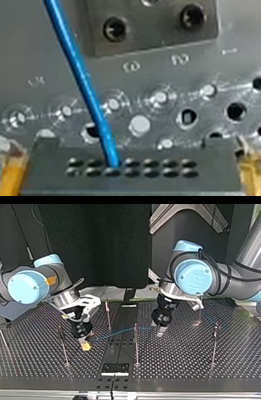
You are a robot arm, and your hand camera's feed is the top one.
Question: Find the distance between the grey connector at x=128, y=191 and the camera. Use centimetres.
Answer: It's 11.7 centimetres away.

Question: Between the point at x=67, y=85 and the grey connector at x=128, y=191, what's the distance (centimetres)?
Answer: Around 13.9 centimetres, point to point.

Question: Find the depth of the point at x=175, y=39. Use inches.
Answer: 9.5 inches or so.

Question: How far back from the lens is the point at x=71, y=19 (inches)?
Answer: Around 9.8 inches.

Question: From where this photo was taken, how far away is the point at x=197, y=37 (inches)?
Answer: The depth is 9.5 inches.

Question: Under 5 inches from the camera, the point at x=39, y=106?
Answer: No.

